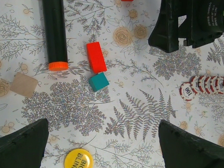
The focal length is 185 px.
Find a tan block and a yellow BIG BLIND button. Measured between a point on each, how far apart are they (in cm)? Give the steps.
Tan block: at (23, 84), depth ≈ 30.2 cm
Yellow BIG BLIND button: at (78, 162), depth ≈ 31.8 cm
Offset in the image plane ≈ 16.0 cm
Depth offset = 31.8 − 30.2 = 1.6 cm
Total distance = √(offset in the image plane² + depth offset²) = √(16.0² + 1.6²) = 16.1 cm
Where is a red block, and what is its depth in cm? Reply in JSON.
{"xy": [96, 56], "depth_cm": 32.7}
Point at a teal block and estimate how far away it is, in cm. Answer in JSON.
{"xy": [98, 81], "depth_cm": 31.8}
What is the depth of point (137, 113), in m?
0.359
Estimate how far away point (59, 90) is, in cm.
32.2
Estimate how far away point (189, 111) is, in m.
0.391
